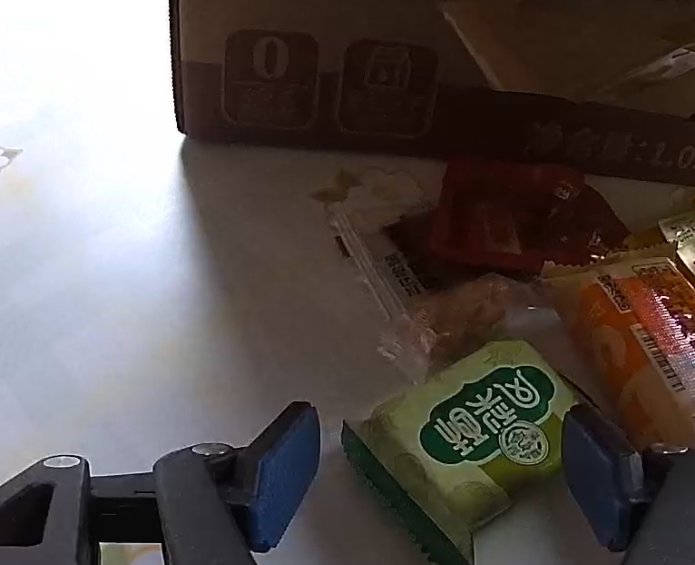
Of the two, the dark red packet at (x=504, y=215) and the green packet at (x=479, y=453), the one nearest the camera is the green packet.
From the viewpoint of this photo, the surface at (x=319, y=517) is 16.8 centimeters away.
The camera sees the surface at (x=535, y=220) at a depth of 23.9 centimeters.
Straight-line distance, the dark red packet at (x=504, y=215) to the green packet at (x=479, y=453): 10.4 centimeters.
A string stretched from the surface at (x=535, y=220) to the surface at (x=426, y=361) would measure 8.1 centimeters.
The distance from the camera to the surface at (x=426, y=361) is 19.0 centimeters.
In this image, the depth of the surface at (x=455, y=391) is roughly 17.7 centimeters.
